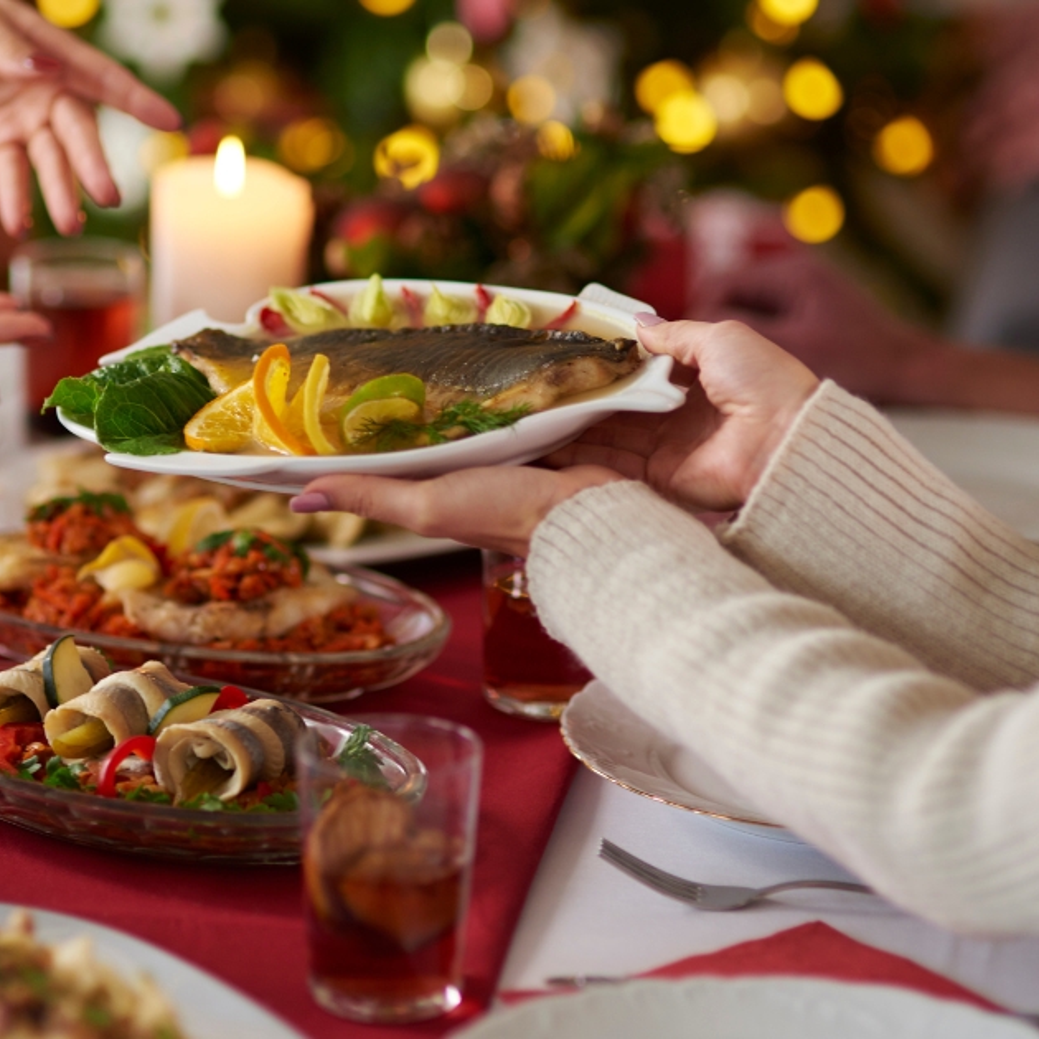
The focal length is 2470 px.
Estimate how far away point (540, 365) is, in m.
1.23
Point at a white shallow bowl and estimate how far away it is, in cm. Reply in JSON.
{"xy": [426, 457], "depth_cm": 117.6}
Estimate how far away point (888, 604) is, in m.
1.19
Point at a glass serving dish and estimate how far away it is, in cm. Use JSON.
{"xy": [149, 818], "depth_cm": 112.7}
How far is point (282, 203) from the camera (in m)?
1.89
